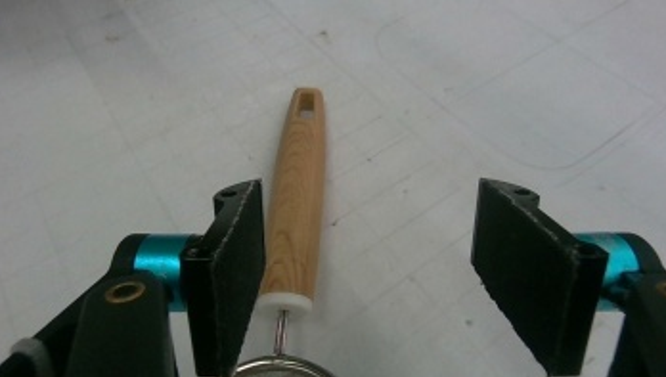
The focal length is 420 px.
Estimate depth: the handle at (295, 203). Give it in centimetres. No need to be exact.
18 cm.
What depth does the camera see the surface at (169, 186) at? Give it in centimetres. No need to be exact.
20 cm.
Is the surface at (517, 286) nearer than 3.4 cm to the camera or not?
Nope.
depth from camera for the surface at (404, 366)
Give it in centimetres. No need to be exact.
15 cm.
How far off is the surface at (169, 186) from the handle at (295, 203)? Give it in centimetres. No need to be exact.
7 cm.
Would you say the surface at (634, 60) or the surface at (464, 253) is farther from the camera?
The surface at (634, 60).
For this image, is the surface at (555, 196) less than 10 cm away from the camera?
Nope.
